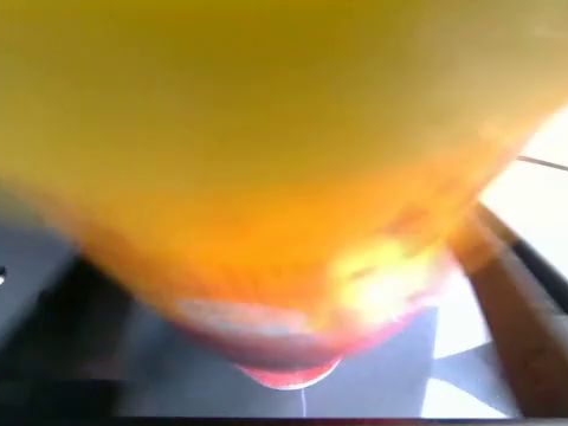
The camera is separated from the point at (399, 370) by 18.7 centimeters.
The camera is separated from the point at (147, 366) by 18.2 centimeters.
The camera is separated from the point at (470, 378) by 18.7 centimeters.
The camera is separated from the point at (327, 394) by 18.1 centimeters.
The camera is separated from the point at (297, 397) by 18.0 centimeters.
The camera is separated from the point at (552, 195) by 23.6 centimeters.
